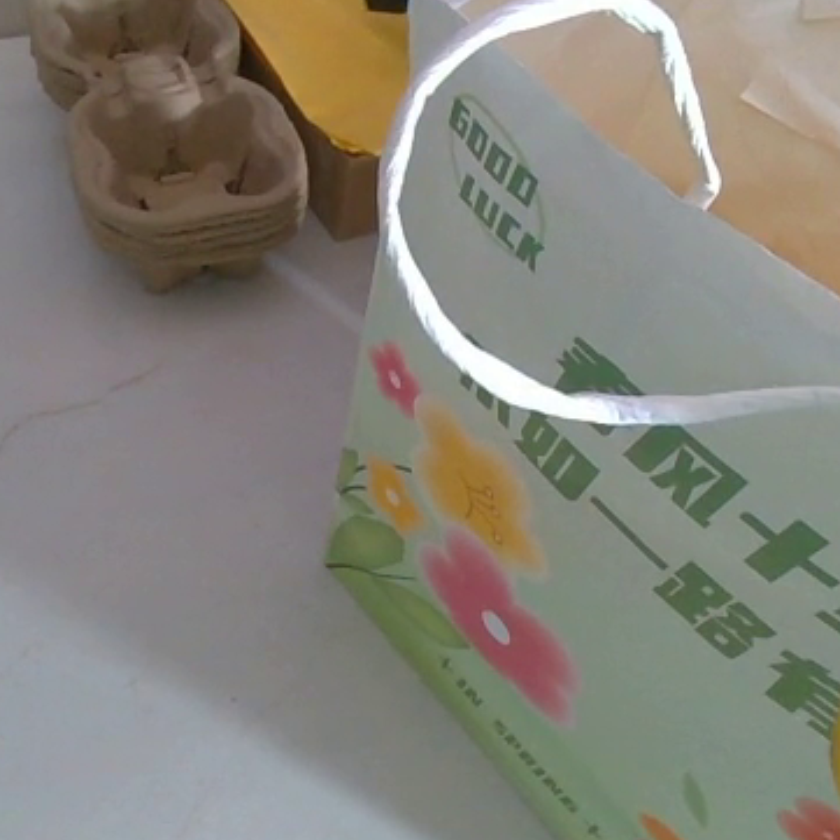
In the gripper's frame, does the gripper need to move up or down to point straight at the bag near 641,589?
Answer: Down.
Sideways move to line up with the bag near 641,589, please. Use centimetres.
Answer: Right 6.0 cm.
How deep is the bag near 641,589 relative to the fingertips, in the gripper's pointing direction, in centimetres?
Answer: 9.4 cm.
